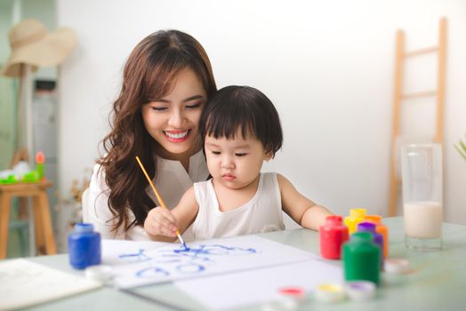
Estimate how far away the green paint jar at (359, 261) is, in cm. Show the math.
Edges: (362, 232), (362, 280)
Real span ≈ 6.8 cm
Span in pixels = 280 - 232 = 48 px
Focal length ≈ 480 px
Distance = focal length · real span / span in pixels = 480 · 6.8 / 48 = 68.0 cm
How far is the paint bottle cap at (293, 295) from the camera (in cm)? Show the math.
Edges: (278, 290), (305, 297)
Real span ≈ 3.5 cm
Span in pixels = √((305 - 278)² + (297 - 290)²) = 28 px
Distance = focal length · real span / span in pixels = 480 · 3.5 / 28 = 60.0 cm
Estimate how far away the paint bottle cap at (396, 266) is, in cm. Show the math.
Edges: (384, 266), (409, 266)
Real span ≈ 3.9 cm
Span in pixels = 409 - 384 = 25 px
Distance = focal length · real span / span in pixels = 480 · 3.9 / 25 = 74.9 cm
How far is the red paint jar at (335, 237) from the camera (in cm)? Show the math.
Edges: (333, 214), (333, 259)
Real span ≈ 7.8 cm
Span in pixels = 259 - 214 = 45 px
Distance = focal length · real span / span in pixels = 480 · 7.8 / 45 = 83.2 cm
